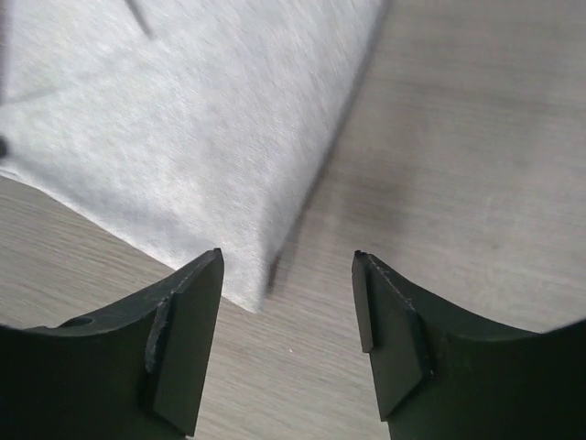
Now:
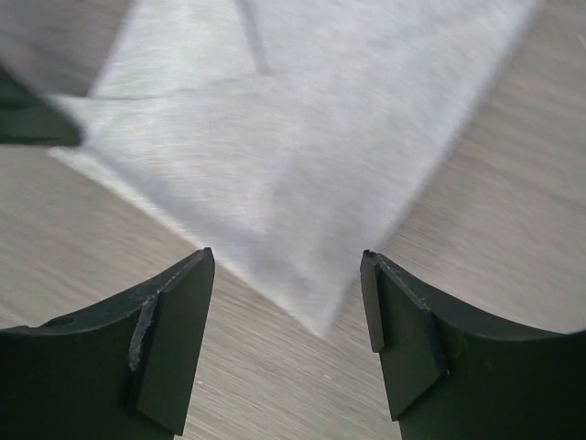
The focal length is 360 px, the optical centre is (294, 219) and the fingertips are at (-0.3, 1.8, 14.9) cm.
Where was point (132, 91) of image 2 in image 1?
[35, 88]
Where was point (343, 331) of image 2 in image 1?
[294, 302]
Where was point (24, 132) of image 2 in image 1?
out of view
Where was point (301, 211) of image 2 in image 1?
[211, 183]
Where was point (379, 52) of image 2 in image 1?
out of view
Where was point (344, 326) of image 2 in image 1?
[293, 297]
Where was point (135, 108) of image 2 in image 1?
[42, 106]
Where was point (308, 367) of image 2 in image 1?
[269, 343]
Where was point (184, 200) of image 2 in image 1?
[104, 191]
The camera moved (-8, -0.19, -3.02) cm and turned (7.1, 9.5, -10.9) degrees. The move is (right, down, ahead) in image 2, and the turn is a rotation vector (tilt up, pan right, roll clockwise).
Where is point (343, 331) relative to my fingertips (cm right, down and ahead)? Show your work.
Match in image 1: (294, 302)
Lens distortion: small
Corrected for the turn = (294, 302) rotated by (-7.1, -9.5, 10.9) degrees = (212, 345)
Shift in x = 212 - 343 = -131 px
Pixels from centre = 212 - 294 = -82 px
Depth = (focal length · move right - pixels from centre · move ahead) / shift = (360 · (-8) - (-82) · (-3.02)) / (-131) = (-2880 - 247.64) / (-131) = -3127.64 / (-131) = 23.9 cm
Right of the camera = (x - centre x) · depth / focal length = (343 - 294) · 23.9 / 360 = 3.3 cm
Down from the camera = (y - centre y) · depth / focal length = (331 - 219) · 23.9 / 360 = 7.4 cm
Offset = (right, down, depth) - fingertips = (3.3, 7.4, 23.9) - (-0.3, 1.8, 14.9) = (3.6, 5.6, 9.0) cm
Is that point where the fingertips would close? no
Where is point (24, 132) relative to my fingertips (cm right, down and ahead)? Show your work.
Match in image 1: out of view, so can't triangulate
Depth ≈ 22.4 cm
Right of the camera ≈ -17.1 cm
Down from the camera ≈ -5.5 cm
Offset = (right, down, depth) - fingertips = (-17.1, -5.5, 22.4) - (-0.3, 1.8, 14.9) = (-16.8, -7.3, 7.5) cm
Is that point where the fingertips would close? no
